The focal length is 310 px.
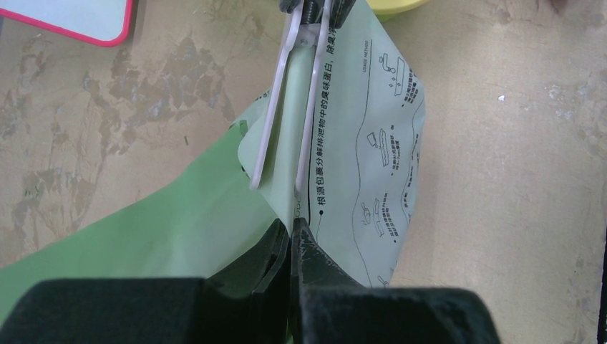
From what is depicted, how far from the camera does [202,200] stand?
15.4 cm

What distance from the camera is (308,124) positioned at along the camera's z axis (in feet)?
0.43

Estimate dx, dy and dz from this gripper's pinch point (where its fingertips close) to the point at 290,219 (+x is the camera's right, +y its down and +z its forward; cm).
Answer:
(0.1, -0.7, -2.1)

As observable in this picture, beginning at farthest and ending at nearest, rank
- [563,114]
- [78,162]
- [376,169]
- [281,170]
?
[78,162] > [563,114] > [376,169] > [281,170]

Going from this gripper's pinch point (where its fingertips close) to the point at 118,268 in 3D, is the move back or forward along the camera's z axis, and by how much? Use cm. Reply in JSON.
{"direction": "back", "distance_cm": 2.0}

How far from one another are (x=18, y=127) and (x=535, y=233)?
589mm

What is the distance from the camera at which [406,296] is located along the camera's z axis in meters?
0.03

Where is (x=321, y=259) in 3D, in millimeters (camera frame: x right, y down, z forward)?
(4, 26, 93)

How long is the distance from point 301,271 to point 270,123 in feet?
0.23

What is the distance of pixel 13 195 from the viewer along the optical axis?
1.230 ft

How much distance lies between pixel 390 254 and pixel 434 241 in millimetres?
129

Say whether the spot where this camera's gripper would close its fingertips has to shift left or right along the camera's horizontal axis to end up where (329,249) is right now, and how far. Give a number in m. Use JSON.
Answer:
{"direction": "right", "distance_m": 0.019}

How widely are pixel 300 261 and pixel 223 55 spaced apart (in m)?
0.31

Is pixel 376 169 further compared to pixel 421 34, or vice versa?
pixel 421 34

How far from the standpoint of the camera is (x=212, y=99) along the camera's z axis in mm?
340

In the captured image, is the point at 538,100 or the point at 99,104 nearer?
the point at 538,100

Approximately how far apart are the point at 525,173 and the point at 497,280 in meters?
0.10

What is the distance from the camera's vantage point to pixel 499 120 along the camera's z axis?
290mm

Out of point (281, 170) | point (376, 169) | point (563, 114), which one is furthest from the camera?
point (563, 114)

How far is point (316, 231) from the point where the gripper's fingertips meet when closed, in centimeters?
1.5

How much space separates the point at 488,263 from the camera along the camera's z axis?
283 mm

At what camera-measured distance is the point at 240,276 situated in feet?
0.26

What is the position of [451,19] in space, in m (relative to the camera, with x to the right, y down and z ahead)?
(0.143, -0.154, 0.303)

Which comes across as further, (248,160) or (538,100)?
(538,100)

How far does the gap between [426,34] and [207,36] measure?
237 mm

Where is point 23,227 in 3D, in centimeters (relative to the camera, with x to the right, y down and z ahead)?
(-34.6, 6.4, 37.0)

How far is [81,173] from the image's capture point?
361 mm
